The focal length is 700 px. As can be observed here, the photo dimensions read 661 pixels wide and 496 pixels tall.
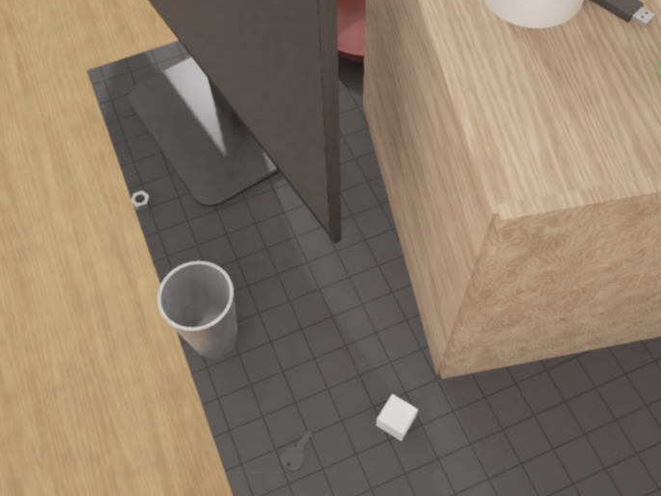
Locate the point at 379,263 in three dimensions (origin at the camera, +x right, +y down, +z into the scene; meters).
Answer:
(0.056, 0.018, 0.793)

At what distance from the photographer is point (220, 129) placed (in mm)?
875

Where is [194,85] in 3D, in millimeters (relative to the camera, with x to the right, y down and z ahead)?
(-176, -211, 909)

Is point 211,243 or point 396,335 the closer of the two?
point 396,335

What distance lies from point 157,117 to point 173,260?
202 mm

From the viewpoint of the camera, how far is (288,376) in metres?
0.734

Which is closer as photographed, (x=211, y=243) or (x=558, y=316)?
(x=558, y=316)

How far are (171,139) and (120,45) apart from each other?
1139 mm

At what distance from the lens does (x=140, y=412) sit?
140.5 centimetres

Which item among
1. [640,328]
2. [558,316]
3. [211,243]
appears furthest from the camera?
[211,243]

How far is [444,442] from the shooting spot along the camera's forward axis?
69.9cm

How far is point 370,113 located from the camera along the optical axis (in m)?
0.854

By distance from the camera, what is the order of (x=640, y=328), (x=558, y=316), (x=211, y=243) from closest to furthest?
(x=558, y=316) → (x=640, y=328) → (x=211, y=243)

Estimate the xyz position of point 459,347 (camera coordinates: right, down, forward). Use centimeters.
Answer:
(11.9, 9.1, 65.0)

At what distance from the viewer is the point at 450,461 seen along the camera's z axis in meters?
0.690

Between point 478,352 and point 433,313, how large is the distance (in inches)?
2.20

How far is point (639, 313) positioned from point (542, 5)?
31.8 cm

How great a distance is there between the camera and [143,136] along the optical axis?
0.885m

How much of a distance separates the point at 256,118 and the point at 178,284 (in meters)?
0.185

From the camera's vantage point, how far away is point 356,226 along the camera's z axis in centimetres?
81.7

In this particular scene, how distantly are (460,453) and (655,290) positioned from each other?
23.9cm

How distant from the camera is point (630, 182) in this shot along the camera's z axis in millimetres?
453
